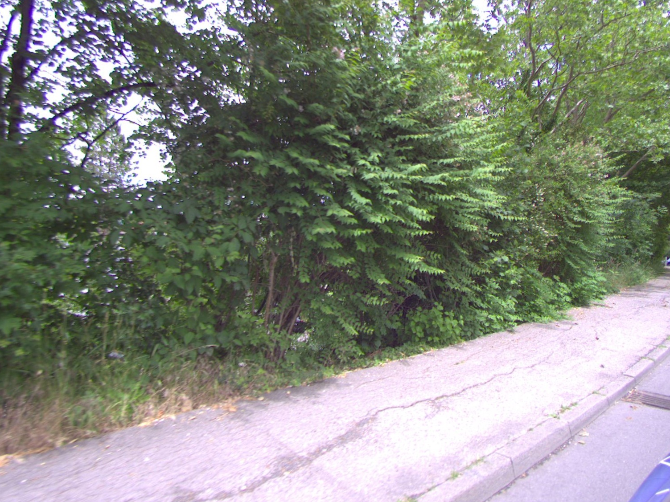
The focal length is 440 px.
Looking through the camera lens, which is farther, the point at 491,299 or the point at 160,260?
the point at 491,299

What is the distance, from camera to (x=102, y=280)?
3.63 meters

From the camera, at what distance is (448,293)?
7.29 metres

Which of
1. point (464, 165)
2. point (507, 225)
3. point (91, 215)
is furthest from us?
point (507, 225)

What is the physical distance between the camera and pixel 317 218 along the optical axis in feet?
14.2

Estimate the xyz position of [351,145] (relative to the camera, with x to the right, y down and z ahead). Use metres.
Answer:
(0.17, -1.05, 4.56)

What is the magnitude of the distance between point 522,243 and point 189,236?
21.9ft

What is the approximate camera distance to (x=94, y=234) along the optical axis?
12.4 feet

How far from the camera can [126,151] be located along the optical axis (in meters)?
8.26

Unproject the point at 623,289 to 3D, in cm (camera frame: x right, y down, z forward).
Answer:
(785, 100, 1238)

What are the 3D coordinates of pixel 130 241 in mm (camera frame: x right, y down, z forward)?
(-1635, -71, 3473)

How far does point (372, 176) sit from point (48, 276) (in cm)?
303

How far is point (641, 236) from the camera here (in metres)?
17.6

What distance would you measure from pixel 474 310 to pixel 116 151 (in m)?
7.02

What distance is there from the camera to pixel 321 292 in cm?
592

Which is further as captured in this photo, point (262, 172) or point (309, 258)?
point (309, 258)

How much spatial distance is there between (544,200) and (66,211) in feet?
25.5

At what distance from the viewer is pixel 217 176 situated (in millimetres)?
4156

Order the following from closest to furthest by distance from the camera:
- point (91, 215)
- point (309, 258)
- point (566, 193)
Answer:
1. point (91, 215)
2. point (309, 258)
3. point (566, 193)

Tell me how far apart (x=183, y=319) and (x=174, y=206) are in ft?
32.8

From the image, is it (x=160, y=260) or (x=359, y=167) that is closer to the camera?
(x=160, y=260)

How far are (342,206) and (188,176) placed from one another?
5.04 ft

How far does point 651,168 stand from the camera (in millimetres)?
23231
